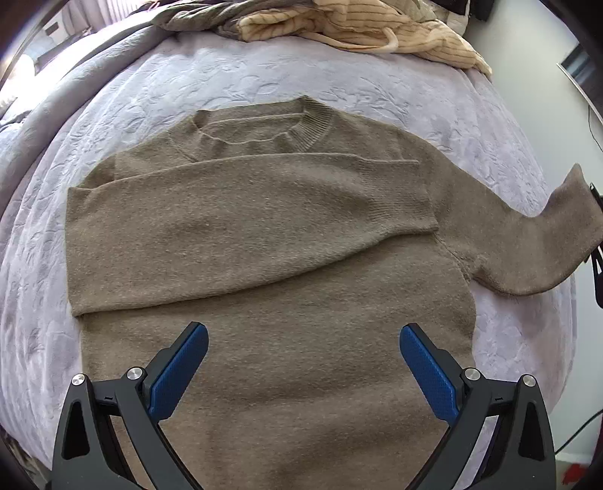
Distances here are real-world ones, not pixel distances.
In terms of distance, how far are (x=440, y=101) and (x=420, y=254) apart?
1.025ft

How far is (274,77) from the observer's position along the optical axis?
0.253 metres

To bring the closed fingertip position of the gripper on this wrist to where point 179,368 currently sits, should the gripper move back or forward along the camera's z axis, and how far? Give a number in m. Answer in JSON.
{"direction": "back", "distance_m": 0.054}

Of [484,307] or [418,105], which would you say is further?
[418,105]

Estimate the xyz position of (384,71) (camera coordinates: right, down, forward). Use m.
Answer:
(0.142, -0.319, 0.290)

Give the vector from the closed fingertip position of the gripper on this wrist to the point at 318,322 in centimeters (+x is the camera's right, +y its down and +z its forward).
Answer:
(1.3, 1.9, 5.1)

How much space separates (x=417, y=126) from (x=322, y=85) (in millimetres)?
145

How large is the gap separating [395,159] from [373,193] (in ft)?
0.215

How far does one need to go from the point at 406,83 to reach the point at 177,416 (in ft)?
1.809

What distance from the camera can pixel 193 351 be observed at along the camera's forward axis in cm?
9.0

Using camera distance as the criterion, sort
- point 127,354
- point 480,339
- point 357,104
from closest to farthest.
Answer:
point 127,354, point 480,339, point 357,104

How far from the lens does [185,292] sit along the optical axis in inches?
6.95

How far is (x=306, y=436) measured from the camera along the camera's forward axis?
14.8 centimetres

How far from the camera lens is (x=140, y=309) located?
17.3 centimetres

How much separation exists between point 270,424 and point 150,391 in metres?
0.140

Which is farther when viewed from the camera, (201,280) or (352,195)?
(352,195)

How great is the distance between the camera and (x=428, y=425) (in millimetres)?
155

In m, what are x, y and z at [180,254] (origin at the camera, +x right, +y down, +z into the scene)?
(-0.109, -0.001, 0.189)

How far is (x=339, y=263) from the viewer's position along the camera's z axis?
19.9cm

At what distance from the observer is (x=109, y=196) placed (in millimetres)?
195

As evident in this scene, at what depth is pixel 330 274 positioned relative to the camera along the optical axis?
19.5cm

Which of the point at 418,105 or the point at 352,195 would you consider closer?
the point at 352,195

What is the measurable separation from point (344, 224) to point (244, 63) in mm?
302

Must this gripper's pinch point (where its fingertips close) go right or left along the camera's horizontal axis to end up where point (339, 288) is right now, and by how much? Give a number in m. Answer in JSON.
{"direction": "right", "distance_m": 0.032}

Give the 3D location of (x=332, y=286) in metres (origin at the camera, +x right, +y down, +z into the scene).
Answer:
(0.026, 0.025, 0.192)

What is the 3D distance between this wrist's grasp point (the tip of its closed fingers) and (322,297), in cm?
6.0

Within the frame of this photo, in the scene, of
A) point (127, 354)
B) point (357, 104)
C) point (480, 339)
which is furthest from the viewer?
point (357, 104)
